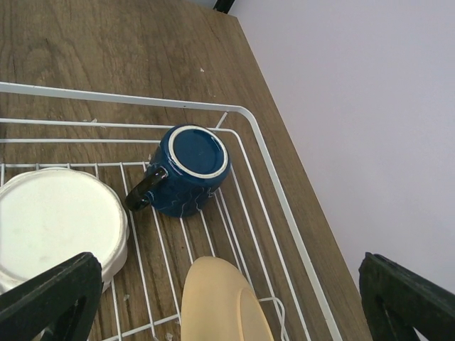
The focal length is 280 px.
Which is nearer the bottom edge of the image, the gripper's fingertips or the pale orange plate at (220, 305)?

the pale orange plate at (220, 305)

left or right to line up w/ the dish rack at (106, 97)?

left

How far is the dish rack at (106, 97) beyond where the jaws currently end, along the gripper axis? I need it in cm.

19.8 centimeters

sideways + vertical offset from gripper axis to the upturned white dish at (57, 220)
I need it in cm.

15.3 centimeters left, then 7.2 centimeters down

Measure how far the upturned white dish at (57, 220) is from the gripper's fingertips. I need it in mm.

211 millimeters

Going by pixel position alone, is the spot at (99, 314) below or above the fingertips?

below

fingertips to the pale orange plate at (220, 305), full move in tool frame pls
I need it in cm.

0.7 centimeters left, then 10.5 centimeters down, then 7.0 centimeters forward

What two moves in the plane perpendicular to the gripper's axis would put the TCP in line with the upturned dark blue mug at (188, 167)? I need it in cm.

4.3 centimeters left, then 4.8 centimeters down

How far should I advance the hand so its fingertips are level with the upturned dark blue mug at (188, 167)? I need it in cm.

19.2 centimeters

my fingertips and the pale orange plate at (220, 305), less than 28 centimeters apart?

yep

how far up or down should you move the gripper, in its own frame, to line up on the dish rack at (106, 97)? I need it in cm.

2.2 centimeters up

